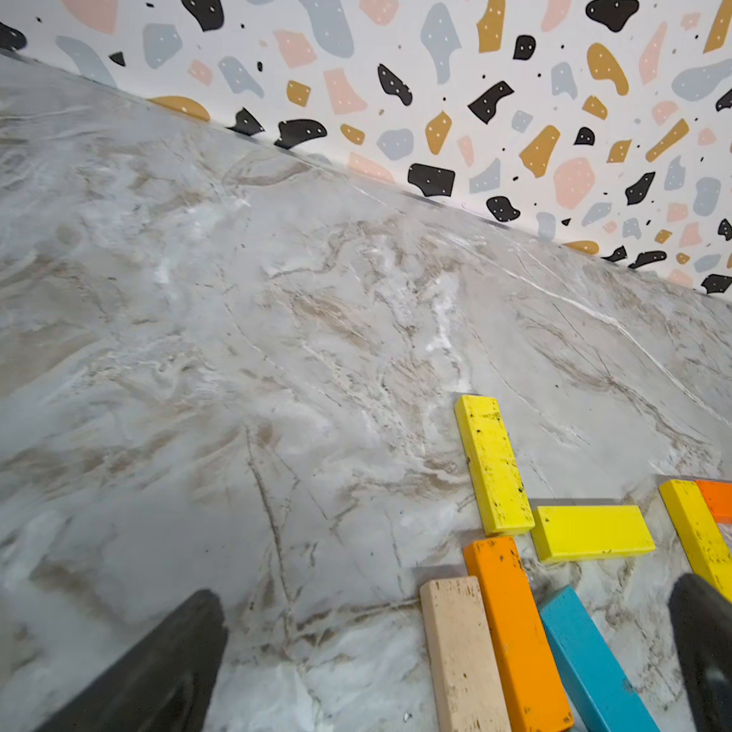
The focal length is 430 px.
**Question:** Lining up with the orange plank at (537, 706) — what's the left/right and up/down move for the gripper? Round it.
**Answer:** 0.05 m right; 0.14 m down.

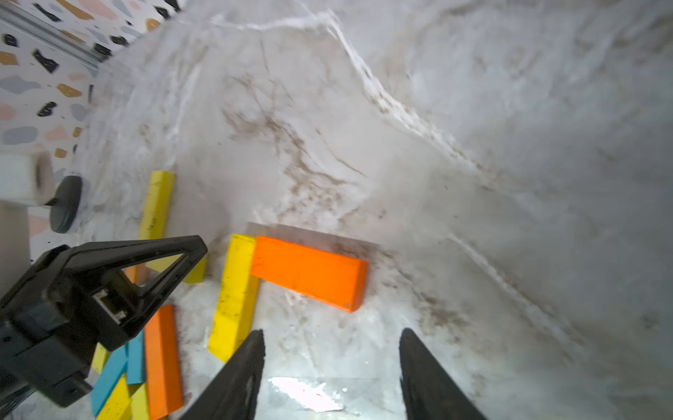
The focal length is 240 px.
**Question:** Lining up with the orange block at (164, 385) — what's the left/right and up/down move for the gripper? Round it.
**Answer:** 0.15 m left; 0.14 m down.

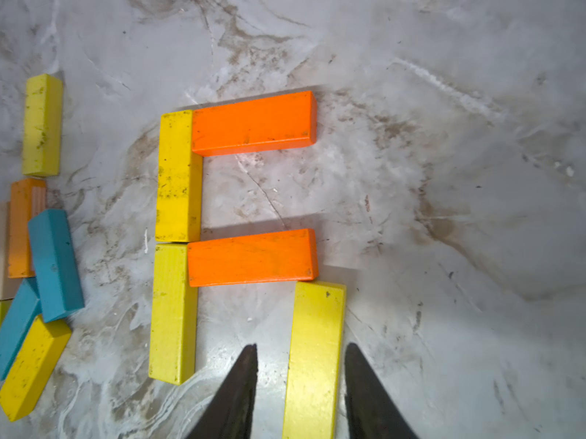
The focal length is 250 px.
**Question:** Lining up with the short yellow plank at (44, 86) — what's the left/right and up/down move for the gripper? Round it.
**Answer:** 0.25 m left; 0.09 m up.

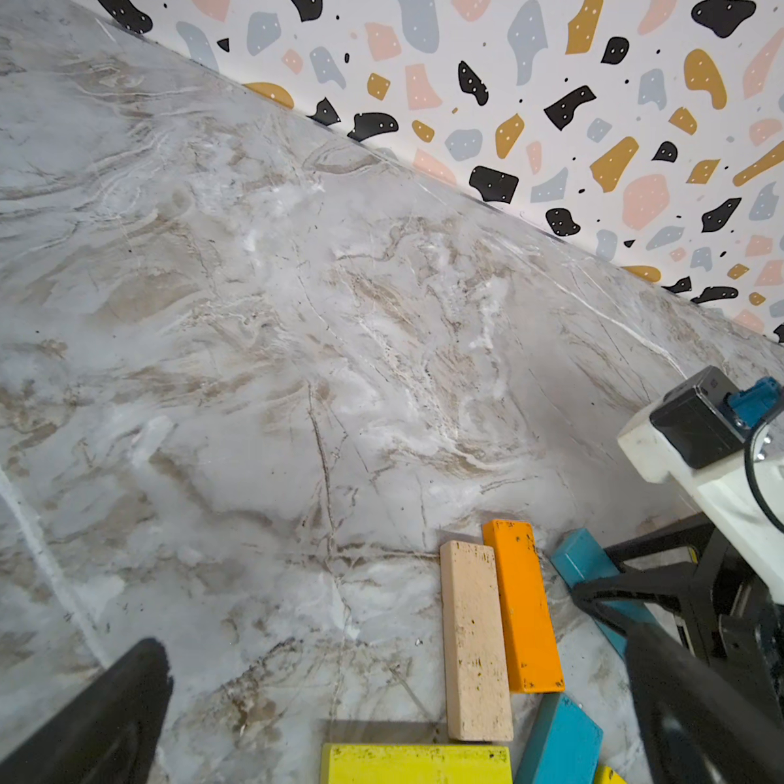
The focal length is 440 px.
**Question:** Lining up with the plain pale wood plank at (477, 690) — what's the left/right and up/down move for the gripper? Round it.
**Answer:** 0.05 m right; 0.13 m down.

